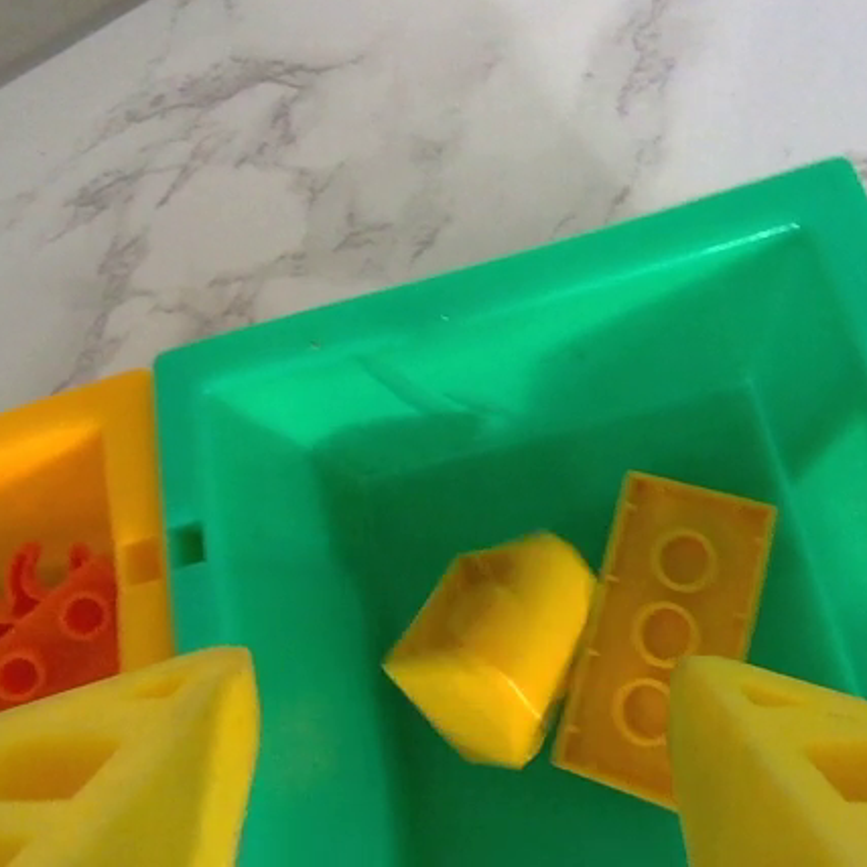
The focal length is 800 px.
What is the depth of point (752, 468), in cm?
18.4
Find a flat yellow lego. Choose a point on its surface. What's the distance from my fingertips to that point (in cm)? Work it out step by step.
Where the fingertips would meet: pixel (463, 694), depth ≈ 9.3 cm
Flat yellow lego: pixel (673, 624), depth ≈ 15.9 cm
Forward = object depth - fingertip depth = 15.9 - 9.3 = 6.6 cm
Right of the fingertips ≈ 4.2 cm
Down from the fingertips ≈ 1.1 cm
Total distance = sqrt(forward^2 + right^2 + down^2) = sqrt(6.6^2 + 4.2^2 + 1.1^2) = 7.9 cm
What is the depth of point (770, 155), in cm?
21.0
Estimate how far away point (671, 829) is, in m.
0.167
